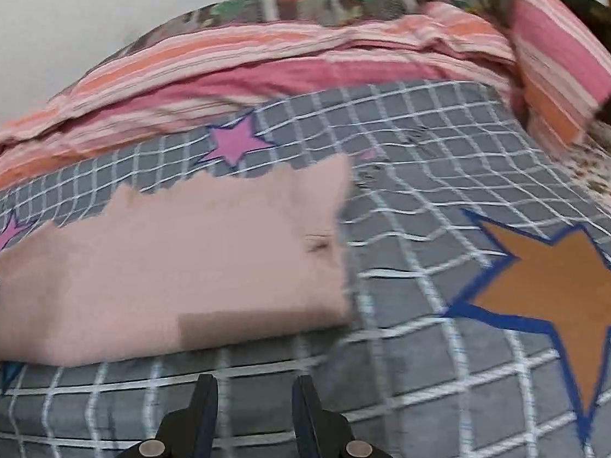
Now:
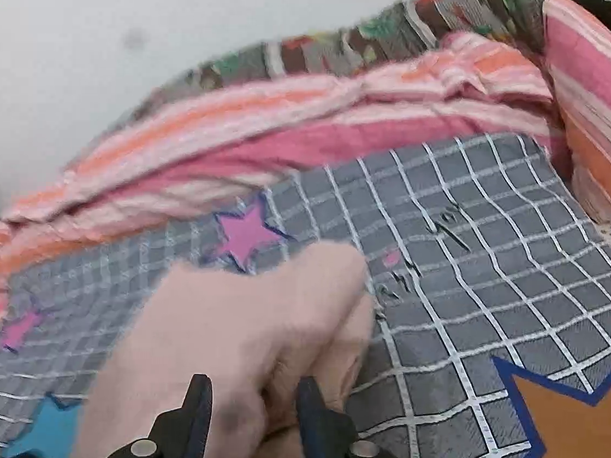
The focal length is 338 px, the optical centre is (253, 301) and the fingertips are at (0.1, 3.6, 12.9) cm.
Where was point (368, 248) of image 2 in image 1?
[349, 150]
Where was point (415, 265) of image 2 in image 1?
[389, 160]
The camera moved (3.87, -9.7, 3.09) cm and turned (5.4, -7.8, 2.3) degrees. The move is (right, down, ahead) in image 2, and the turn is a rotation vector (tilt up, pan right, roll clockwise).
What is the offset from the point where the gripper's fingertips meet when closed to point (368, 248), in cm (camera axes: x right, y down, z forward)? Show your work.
Same point in image 1: (349, 150)
Lens distortion: too large to triangulate
Estimated depth ≈ 32.9 cm
Right of the camera ≈ 11.8 cm
Down from the camera ≈ -5.5 cm
Offset = (right, down, depth) − fingertips = (11.8, -5.5, 32.9) − (0.1, 3.6, 12.9) = (11.7, -9.1, 20.0) cm
Between the fingers? no
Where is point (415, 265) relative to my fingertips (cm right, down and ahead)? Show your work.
Same point in image 1: (389, 160)
Lens distortion: too large to triangulate
Estimated depth ≈ 28.4 cm
Right of the camera ≈ 14.9 cm
Down from the camera ≈ -3.3 cm
Offset = (right, down, depth) − fingertips = (14.9, -3.3, 28.4) − (0.1, 3.6, 12.9) = (14.8, -6.9, 15.5) cm
Between the fingers? no
